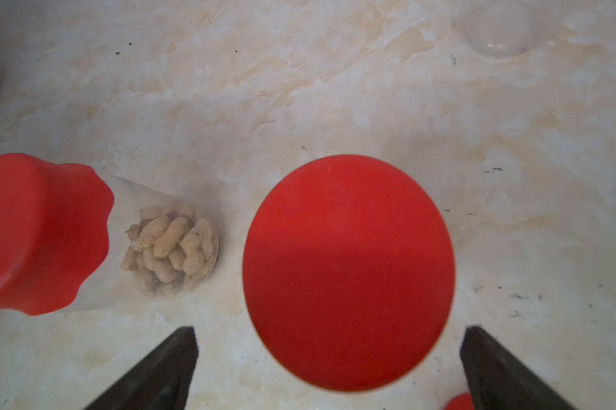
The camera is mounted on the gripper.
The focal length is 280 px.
<question>Once the photo is flipped left to right, which side of the frame holds the jar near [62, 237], right or left?</question>
<answer>Right</answer>
<question>Would it be wrong to say the gripper is to the left of the jar in the wrist camera image?</question>
<answer>Yes</answer>
<question>Camera's-eye view: which sideways move, right or left, would carry the gripper clear of the red lid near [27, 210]?</question>
<answer>Right</answer>
<question>If the gripper closed right now aiming at the red lid, on which side of the red lid, from the camera's view, would the gripper close, left or right?</question>
<answer>Right</answer>
